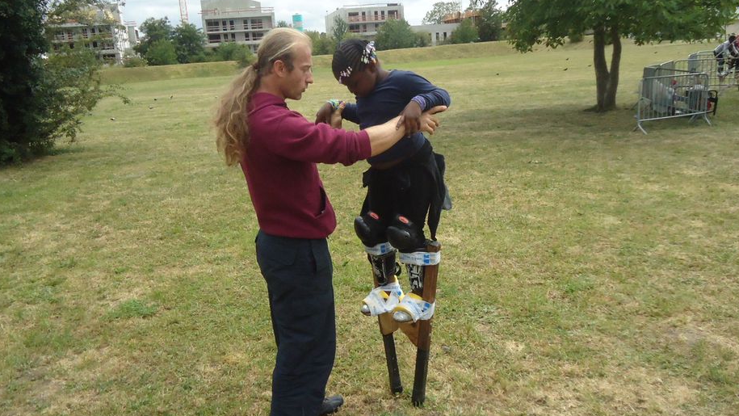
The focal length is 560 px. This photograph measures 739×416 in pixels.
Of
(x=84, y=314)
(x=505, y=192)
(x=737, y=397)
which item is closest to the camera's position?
(x=737, y=397)

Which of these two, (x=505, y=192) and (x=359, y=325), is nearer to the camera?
(x=359, y=325)

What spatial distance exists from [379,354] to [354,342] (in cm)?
24

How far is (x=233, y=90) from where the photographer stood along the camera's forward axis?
236 cm

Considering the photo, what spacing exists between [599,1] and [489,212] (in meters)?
6.52

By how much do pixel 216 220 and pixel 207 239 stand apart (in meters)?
0.75

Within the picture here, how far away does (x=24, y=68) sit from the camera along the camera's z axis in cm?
1110

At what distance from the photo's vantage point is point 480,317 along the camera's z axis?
14.1 ft

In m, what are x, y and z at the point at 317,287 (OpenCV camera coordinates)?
(-0.24, 0.36, 2.53)

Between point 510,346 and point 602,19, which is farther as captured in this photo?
point 602,19

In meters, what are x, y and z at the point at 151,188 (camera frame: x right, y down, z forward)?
(-3.56, -0.32, 9.19)

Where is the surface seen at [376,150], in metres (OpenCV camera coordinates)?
(0.03, -0.24, 2.32)

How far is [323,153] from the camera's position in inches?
86.5

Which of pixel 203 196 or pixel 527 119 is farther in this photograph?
pixel 527 119

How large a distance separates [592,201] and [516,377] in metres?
4.14

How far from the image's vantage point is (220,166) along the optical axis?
10.7 metres

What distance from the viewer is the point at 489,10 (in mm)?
15393

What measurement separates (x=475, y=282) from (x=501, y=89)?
1922 cm

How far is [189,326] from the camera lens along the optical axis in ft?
14.4

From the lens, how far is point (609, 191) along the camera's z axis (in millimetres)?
7421

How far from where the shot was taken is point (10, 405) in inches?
136

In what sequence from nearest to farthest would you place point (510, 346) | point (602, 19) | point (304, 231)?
point (304, 231) < point (510, 346) < point (602, 19)

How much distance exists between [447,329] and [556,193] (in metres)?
3.99
